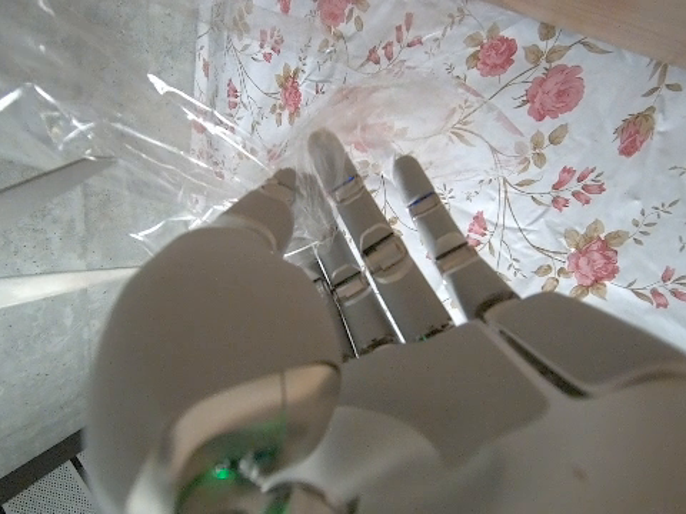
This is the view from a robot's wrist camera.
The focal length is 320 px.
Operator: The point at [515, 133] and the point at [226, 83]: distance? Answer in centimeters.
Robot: 60.4 cm
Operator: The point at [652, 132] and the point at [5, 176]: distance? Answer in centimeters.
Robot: 113.7 cm
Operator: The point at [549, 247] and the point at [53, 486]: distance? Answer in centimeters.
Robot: 164.3 cm
